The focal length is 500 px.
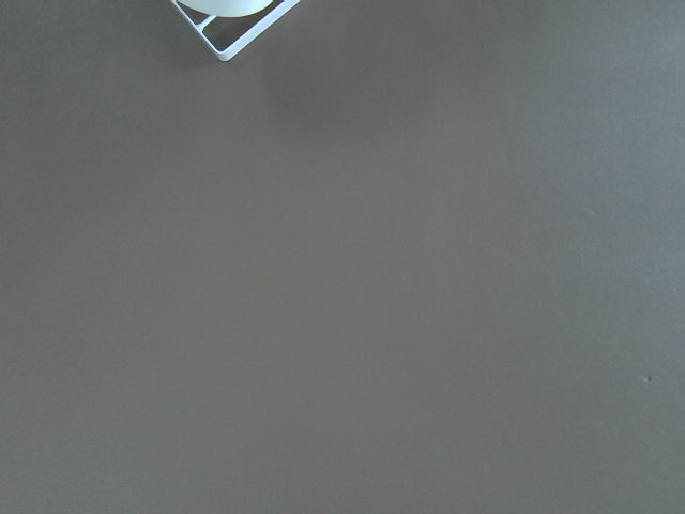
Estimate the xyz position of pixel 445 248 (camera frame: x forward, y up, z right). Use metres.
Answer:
(0.374, 0.008, 0.077)

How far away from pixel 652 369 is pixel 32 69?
1.687 feet

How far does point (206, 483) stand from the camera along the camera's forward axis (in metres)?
0.36

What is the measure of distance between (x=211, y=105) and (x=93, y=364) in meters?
0.21

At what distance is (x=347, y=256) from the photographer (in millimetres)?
370

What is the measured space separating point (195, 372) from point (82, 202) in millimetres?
147

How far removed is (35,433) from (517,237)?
382mm

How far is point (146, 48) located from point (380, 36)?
17.2 centimetres

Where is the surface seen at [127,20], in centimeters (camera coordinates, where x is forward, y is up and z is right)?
(36.3, 17.5, -15.7)

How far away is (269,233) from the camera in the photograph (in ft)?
1.21

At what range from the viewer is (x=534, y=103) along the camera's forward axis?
0.38 meters

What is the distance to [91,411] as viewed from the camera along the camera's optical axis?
14.20 inches

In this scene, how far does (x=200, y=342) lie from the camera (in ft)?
1.20

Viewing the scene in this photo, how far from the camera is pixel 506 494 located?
37.5cm

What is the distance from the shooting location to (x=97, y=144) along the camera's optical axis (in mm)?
361

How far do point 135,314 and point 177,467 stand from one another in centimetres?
11.6

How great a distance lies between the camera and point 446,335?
37.3 centimetres

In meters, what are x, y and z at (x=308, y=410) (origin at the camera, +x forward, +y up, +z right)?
(0.368, -0.111, -0.025)
